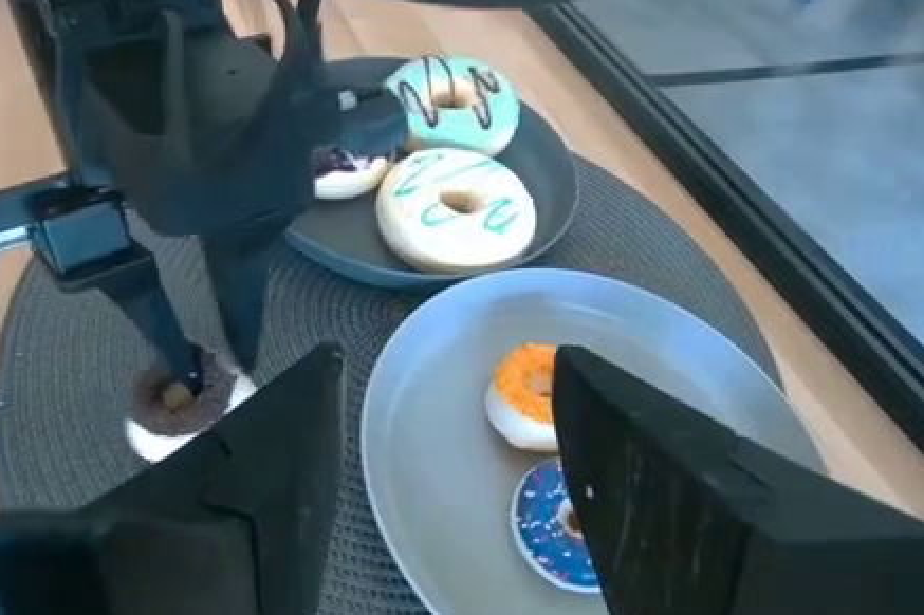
Should you shift left or right to be lined up with the dark plate at (546, 174)?
Answer: Right
Determine if the end effector, advanced 640 mm along its pointing direction, would still be short of the white-green donut at (451, 206). Yes or no?
Answer: No
Vertically, in the tool's frame, how far is it from the tool tip's line to the orange donut at (525, 394) (mm)?
Answer: 87 mm down
What's the left-right separation from the fingertips to the light grey plate at (726, 349) (mm)?
Answer: 147 mm right
left or right of the gripper, the orange donut at (525, 394)?
Answer: Right
If I'm looking through this camera, how far away is the light grey plate at (726, 349) (mm)?
Answer: 318 mm
